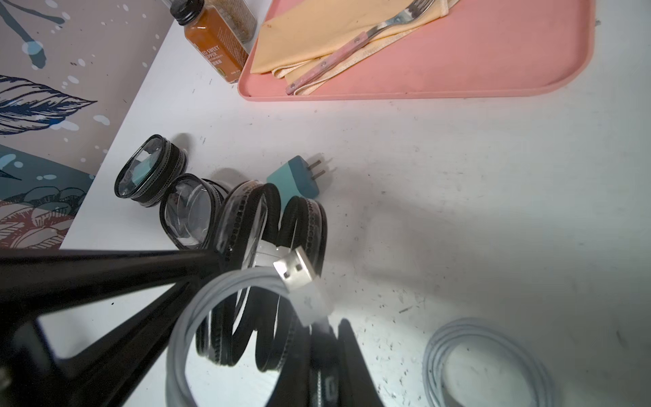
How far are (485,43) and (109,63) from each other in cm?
70.0

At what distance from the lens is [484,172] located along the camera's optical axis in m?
0.191

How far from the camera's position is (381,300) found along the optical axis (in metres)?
0.191

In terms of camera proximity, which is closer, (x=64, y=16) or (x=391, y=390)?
(x=391, y=390)

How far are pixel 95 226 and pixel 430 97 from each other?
0.554 meters

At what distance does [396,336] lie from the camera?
0.587ft

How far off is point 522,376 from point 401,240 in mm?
108

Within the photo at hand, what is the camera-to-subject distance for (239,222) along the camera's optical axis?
0.119 meters

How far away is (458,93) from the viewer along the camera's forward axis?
21.2 centimetres

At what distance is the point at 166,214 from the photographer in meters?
0.278

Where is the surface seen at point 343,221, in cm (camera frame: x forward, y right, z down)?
(22.5, 2.0, 1.9)

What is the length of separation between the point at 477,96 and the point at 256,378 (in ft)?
1.038

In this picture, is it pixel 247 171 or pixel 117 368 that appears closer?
pixel 117 368

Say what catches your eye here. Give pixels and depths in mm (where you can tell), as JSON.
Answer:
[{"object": "empty case", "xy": [186, 211], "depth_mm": 263}, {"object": "packed case", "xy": [150, 169], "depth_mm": 321}, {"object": "coiled white cable", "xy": [196, 317]}]

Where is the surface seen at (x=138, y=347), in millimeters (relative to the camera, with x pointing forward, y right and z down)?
(92, -74, 55)

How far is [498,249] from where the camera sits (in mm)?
171

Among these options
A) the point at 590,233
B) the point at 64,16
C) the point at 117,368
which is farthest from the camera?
the point at 64,16

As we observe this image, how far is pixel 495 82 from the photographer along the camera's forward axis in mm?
207
